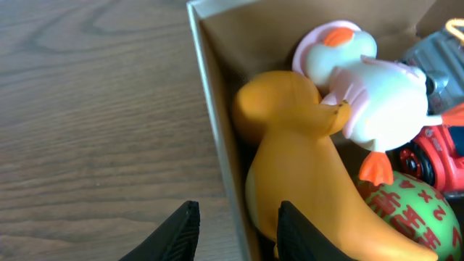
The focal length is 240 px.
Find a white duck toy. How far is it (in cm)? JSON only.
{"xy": [379, 85], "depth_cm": 13.3}
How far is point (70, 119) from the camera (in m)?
0.26
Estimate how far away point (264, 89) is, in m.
0.16
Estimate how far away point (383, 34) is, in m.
0.21
